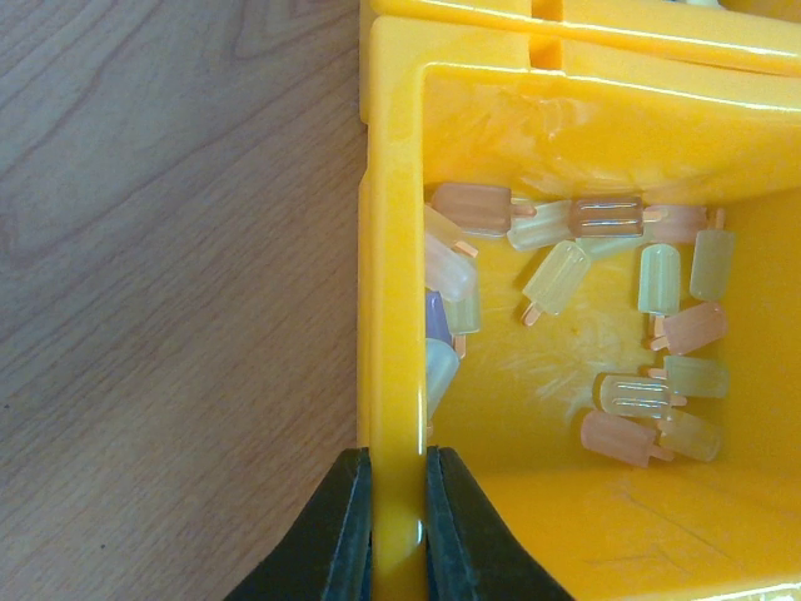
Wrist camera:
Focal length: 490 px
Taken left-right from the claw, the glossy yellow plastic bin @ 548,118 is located 35 mm to the right.
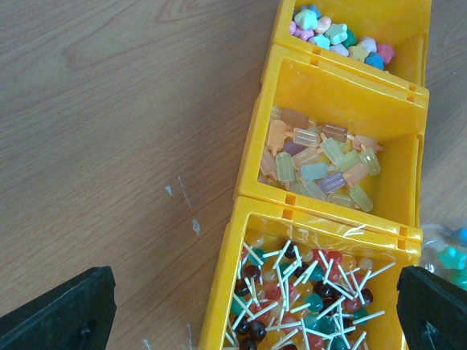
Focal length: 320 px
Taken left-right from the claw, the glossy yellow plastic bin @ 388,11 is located 135 mm to the right.
